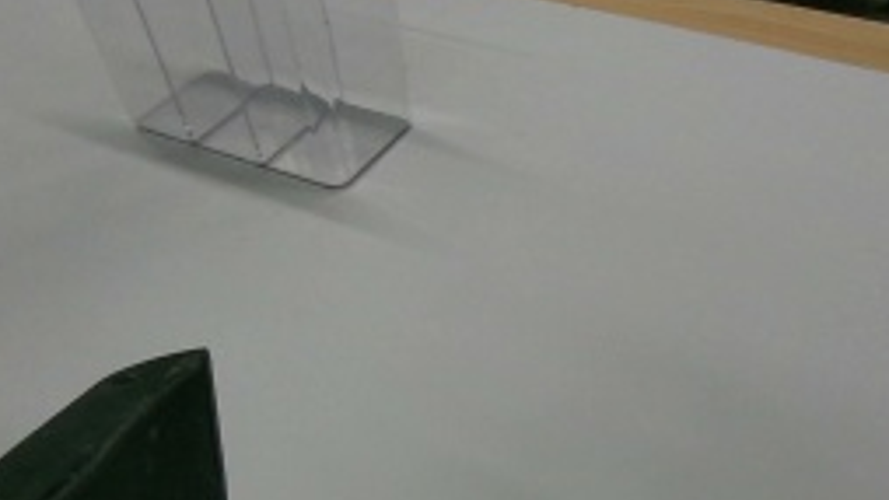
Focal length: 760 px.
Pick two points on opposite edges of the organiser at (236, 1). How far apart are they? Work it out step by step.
Physical size ≈ 13.1 cm
Edge pixels: (99, 48), (397, 48)
Size in pixels = 397 - 99 = 298 px
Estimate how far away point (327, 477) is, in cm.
22.5
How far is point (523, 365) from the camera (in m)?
0.251
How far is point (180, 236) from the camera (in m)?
0.305
